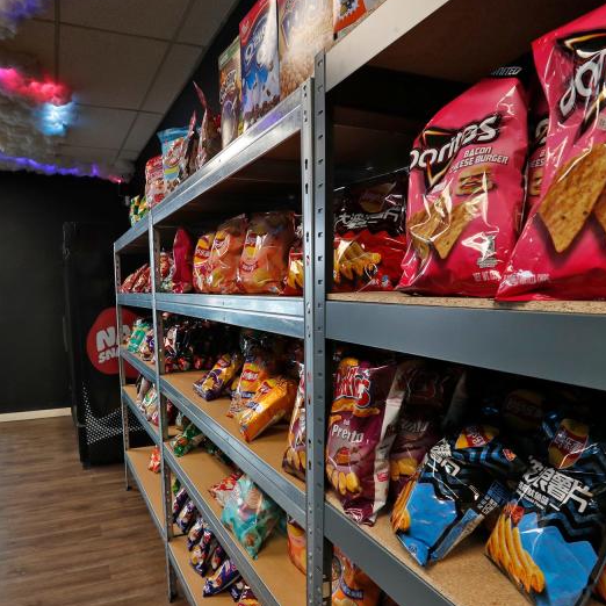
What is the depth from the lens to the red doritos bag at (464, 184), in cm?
62.6
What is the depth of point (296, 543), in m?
1.288
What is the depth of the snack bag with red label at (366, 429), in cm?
81.3
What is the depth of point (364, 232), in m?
0.934
